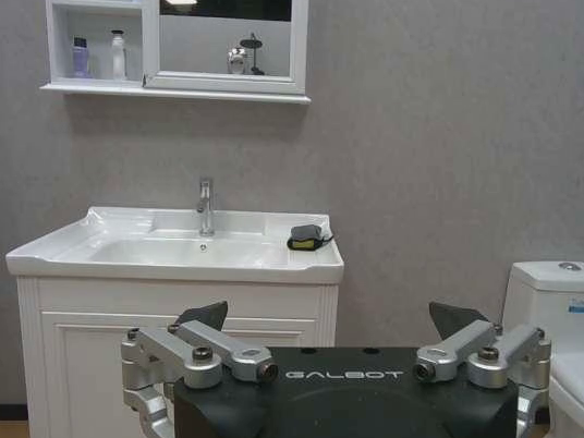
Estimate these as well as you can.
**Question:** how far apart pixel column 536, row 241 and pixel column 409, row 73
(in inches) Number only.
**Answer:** 30.0

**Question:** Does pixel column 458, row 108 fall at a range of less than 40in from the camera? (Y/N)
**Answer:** N

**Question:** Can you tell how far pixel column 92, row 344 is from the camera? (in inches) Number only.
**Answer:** 42.1

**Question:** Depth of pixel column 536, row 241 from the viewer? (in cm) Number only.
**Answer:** 150.4

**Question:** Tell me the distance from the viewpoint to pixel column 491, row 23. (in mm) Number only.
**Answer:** 1354

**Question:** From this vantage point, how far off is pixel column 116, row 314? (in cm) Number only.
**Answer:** 105.3

